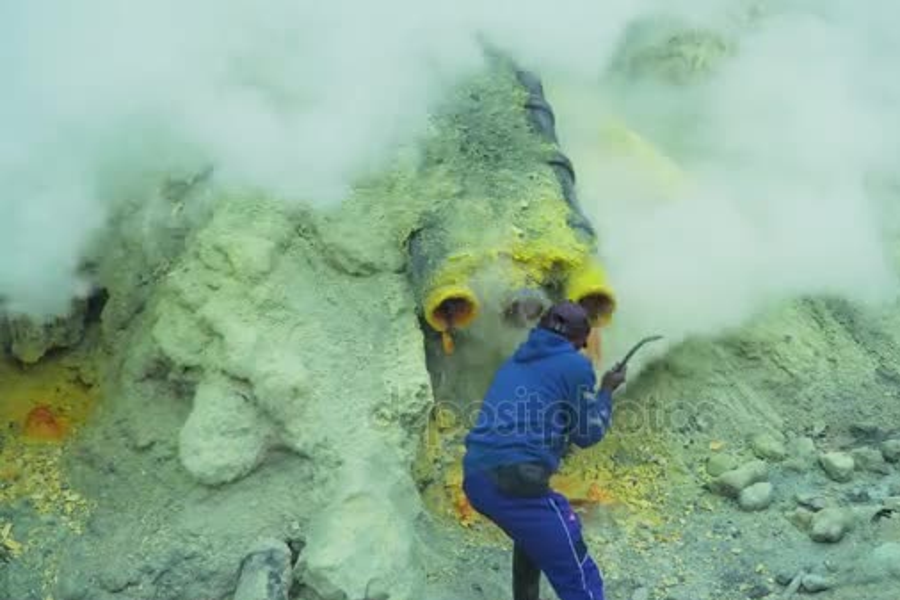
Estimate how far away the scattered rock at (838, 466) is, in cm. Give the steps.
Endpoints: (818, 462), (855, 462)
Physical span ≈ 15.9 cm
Span in the image = 855 - 818 = 37 px
Focal length ≈ 1110 px
Depth = focal length · physical span / span in the image = 1110 · 15.9 / 37 = 477.0 cm
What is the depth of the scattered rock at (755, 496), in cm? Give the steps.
Endpoints: (737, 496), (773, 496)
Physical span ≈ 14.8 cm
Span in the image = 773 - 737 = 36 px
Depth = focal length · physical span / span in the image = 1110 · 14.8 / 36 = 456.3 cm
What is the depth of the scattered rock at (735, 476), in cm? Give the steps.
Endpoints: (714, 491), (766, 463)
Physical span ≈ 24.6 cm
Span in the image = √((766 - 714)² + (491 - 463)²) = 59 px
Depth = focal length · physical span / span in the image = 1110 · 24.6 / 59 = 462.8 cm
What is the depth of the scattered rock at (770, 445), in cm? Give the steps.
Endpoints: (750, 446), (785, 446)
Physical span ≈ 15.8 cm
Span in the image = 785 - 750 = 35 px
Depth = focal length · physical span / span in the image = 1110 · 15.8 / 35 = 501.1 cm
